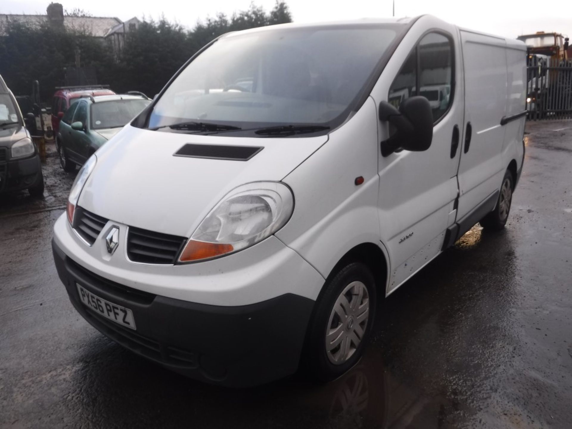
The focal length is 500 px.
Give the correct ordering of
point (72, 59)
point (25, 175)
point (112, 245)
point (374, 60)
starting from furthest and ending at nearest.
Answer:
1. point (72, 59)
2. point (25, 175)
3. point (374, 60)
4. point (112, 245)

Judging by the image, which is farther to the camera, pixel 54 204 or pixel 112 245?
pixel 54 204

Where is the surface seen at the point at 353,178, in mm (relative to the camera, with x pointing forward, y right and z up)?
(2508, 339, 184)

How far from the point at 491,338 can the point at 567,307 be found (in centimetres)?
82

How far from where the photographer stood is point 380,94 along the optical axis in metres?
2.71

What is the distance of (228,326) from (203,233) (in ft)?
1.37

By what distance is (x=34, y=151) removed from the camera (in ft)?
23.8

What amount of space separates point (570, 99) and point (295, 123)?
18435 millimetres

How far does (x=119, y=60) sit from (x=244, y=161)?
27.5 meters

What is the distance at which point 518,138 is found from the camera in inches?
200

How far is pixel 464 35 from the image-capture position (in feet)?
12.0

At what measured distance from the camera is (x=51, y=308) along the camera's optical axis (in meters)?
3.73

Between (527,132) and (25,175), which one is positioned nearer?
(25,175)

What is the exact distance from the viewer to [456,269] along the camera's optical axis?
4.31m

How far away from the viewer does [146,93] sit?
2662 centimetres

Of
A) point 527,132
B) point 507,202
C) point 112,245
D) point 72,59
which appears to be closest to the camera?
point 112,245

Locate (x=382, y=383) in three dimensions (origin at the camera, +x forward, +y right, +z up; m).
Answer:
(2.72, 0.53, -0.93)

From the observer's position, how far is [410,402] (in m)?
2.57

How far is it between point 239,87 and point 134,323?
5.42 feet

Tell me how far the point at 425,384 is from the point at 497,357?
57 cm

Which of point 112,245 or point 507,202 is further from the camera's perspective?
point 507,202

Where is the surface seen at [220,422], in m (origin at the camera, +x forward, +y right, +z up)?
(2.44, -0.32, -1.02)

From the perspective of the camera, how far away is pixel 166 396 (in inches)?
104
